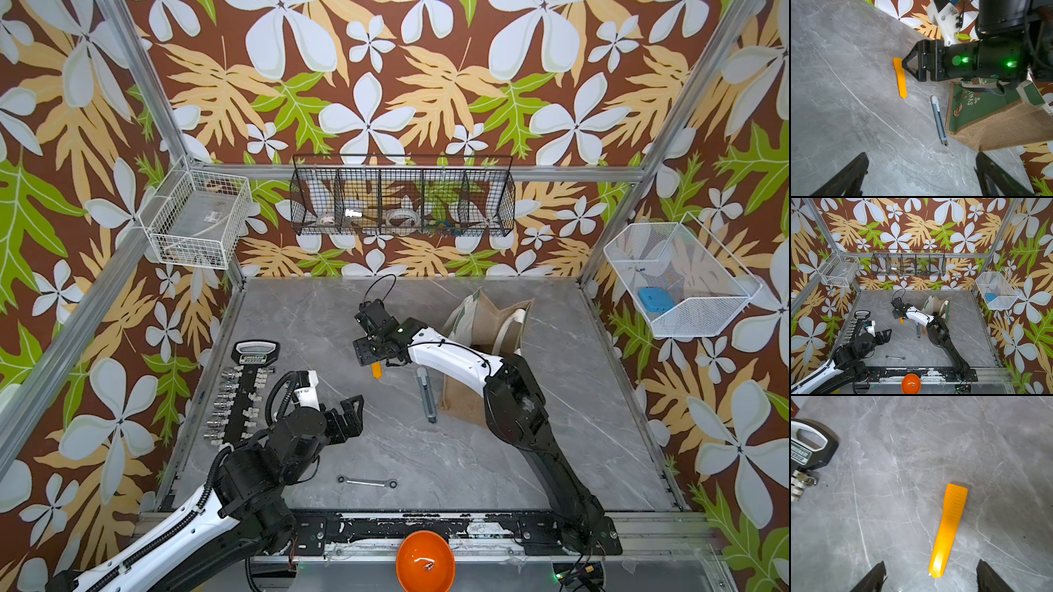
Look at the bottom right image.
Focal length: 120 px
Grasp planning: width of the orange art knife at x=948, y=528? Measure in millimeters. 27 mm
